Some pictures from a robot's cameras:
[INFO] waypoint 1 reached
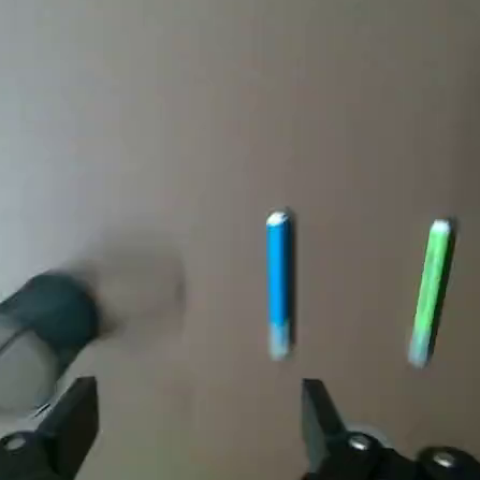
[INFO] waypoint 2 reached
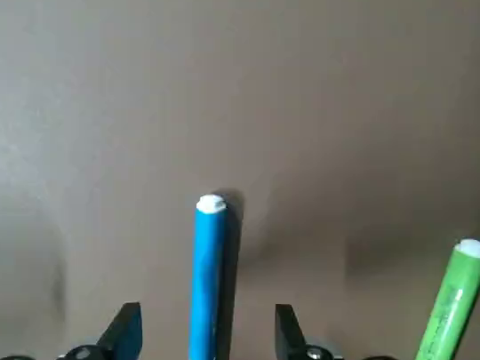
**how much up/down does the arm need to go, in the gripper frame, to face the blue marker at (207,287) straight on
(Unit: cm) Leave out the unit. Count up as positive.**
0.2

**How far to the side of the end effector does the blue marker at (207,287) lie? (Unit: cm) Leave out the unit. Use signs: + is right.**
-0.3

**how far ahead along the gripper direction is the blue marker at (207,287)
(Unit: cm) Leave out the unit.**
2.8

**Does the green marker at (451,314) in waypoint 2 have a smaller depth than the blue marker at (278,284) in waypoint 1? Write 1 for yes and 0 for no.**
1

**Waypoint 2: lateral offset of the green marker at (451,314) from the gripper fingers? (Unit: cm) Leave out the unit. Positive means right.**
12.7

